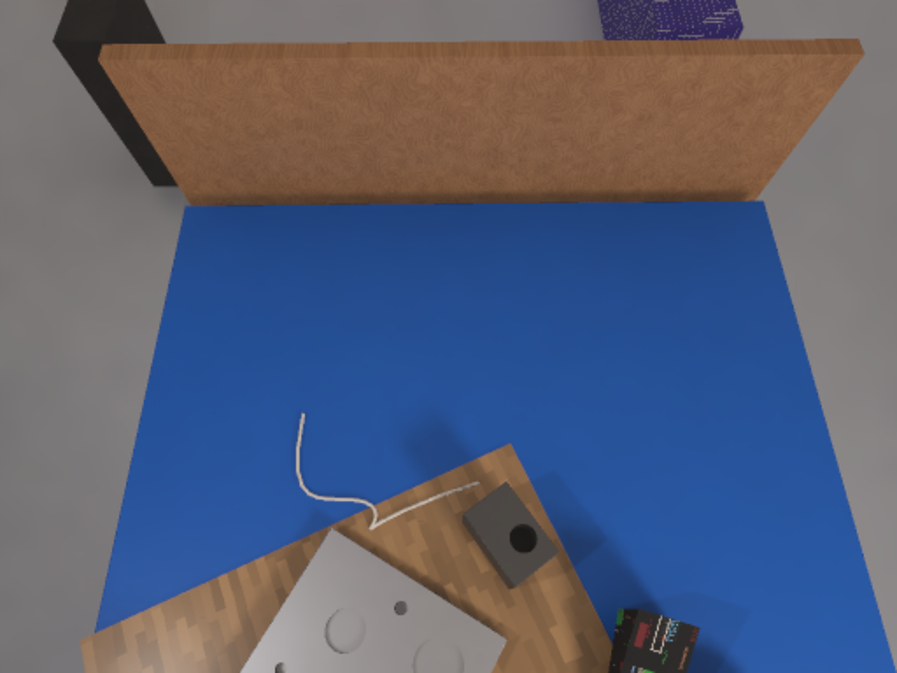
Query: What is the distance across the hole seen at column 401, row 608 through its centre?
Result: 1.1 cm
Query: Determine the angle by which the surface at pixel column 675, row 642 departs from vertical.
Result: 62°
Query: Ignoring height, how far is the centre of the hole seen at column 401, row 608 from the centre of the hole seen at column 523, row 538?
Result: 11.5 cm
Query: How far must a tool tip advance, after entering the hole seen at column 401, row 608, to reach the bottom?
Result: 1.2 cm
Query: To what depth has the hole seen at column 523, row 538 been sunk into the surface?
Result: 2.6 cm
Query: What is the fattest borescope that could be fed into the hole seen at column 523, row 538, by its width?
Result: 2.3 cm
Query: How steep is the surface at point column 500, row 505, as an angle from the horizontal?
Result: 0°
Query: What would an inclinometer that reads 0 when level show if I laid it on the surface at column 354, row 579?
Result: 0°
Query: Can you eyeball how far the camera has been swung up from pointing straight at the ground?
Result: 25°
